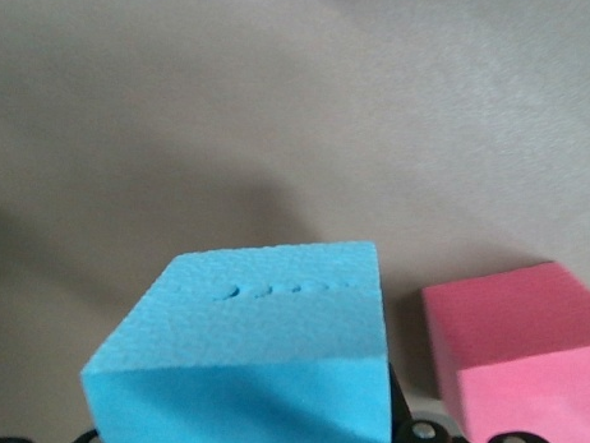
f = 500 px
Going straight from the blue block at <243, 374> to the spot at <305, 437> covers 1.9 centimeters.
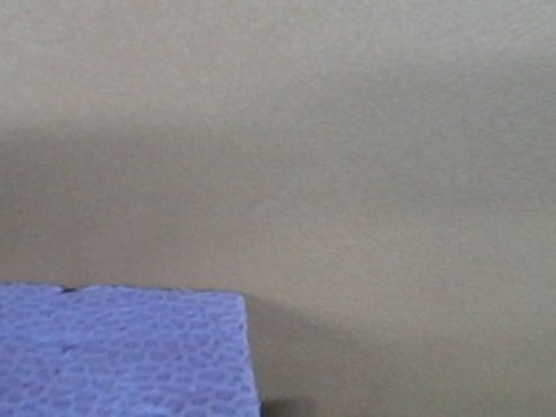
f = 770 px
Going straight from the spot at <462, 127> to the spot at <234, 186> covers 4.6 centimeters.
